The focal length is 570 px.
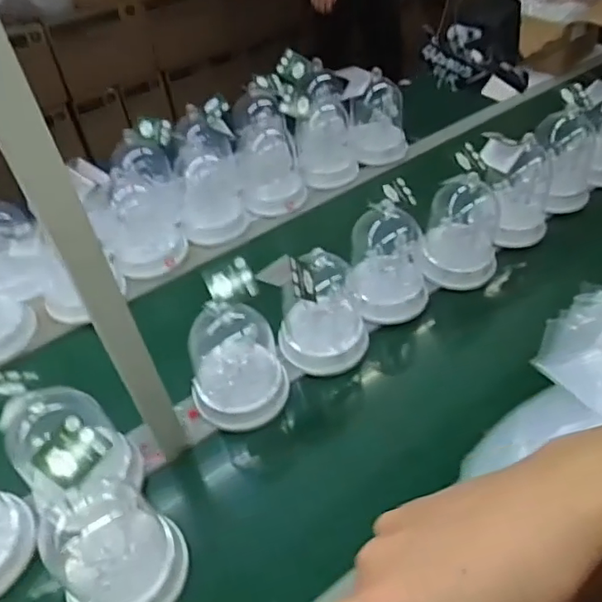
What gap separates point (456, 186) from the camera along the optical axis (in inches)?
40.61

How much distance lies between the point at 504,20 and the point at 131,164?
791 mm

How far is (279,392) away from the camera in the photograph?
2.962ft

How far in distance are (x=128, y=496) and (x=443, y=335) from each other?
2.377 feet

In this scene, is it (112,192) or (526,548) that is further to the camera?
(112,192)

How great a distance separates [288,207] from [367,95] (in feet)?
1.157

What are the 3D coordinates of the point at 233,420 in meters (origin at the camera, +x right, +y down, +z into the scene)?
(-0.105, 0.186, 0.890)

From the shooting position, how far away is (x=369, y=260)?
1013mm

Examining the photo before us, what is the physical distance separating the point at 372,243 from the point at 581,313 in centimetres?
36.8

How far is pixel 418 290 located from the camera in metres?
1.055

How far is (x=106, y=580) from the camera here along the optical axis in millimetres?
668

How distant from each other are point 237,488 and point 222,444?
92 millimetres

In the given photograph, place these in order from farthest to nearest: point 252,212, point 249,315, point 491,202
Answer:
point 252,212, point 491,202, point 249,315

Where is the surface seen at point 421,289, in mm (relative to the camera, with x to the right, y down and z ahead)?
(223, -22, 1054)

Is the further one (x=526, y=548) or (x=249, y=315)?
(x=249, y=315)

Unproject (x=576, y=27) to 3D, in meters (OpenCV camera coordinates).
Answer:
(0.805, -0.798, 1.662)

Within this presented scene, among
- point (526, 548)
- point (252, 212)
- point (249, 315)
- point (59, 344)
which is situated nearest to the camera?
point (526, 548)

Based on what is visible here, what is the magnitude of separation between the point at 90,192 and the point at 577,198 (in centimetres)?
99.8

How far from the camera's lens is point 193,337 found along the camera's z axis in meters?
0.840

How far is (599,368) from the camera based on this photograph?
27.06 inches

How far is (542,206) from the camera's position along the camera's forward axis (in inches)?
44.51

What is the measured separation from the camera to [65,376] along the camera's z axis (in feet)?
3.794

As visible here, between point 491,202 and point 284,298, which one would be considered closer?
point 284,298
